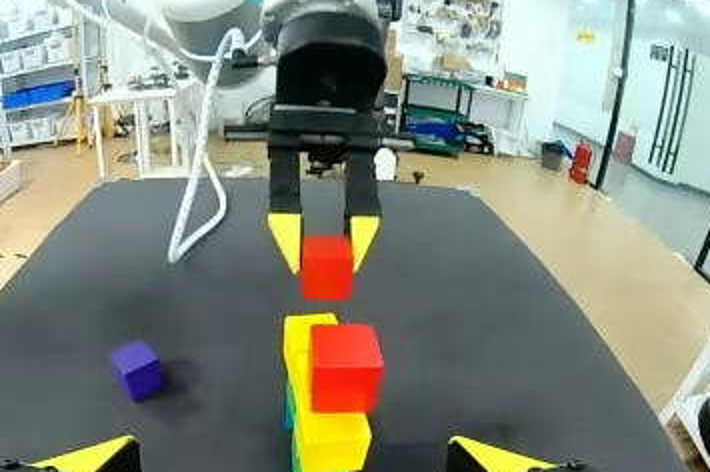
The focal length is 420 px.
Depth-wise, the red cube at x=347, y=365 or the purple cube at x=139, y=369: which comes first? the red cube
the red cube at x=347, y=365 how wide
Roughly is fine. 3 cm
